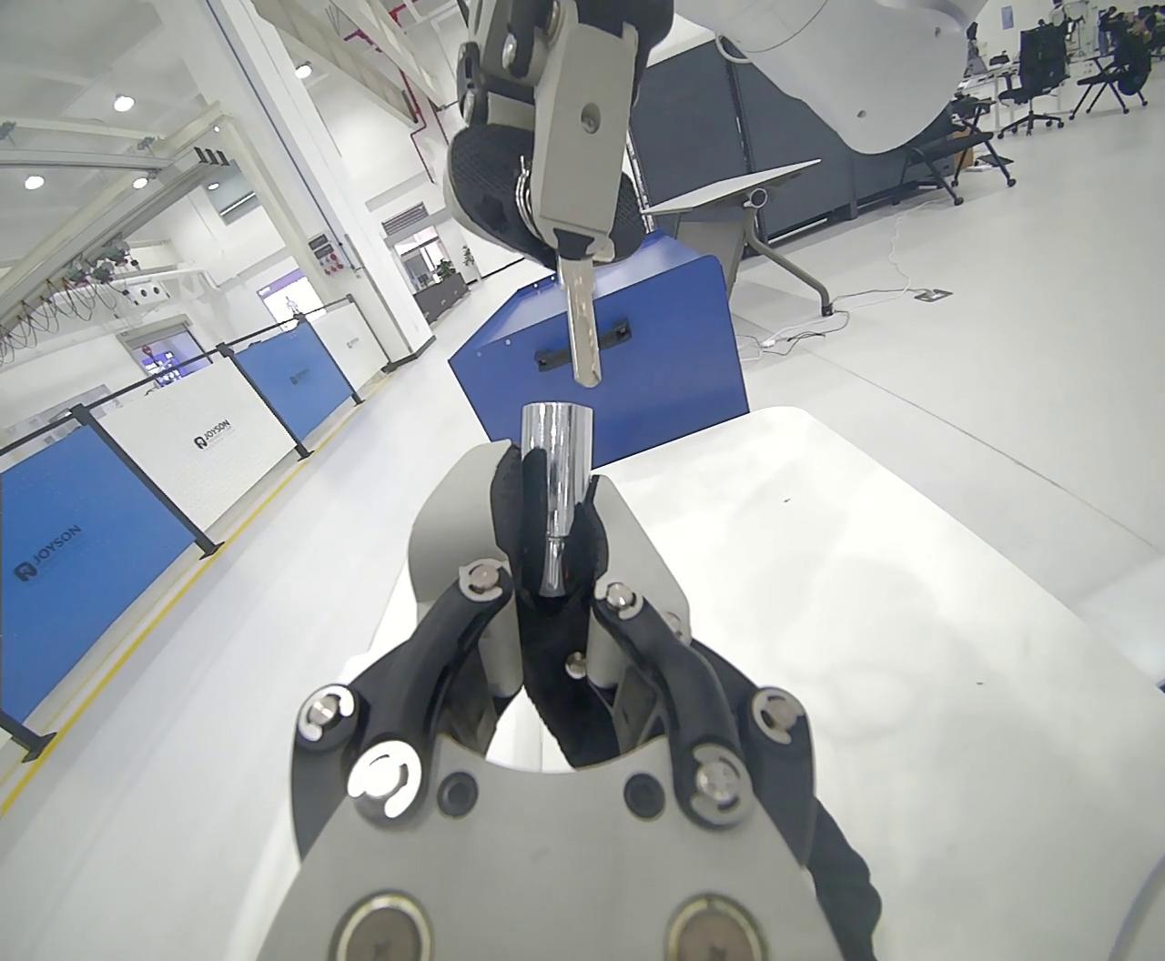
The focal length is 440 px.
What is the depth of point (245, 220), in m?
4.963
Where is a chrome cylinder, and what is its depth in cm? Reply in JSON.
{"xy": [556, 429], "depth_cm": 11.7}
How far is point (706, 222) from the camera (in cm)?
234.1
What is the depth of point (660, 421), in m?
0.669
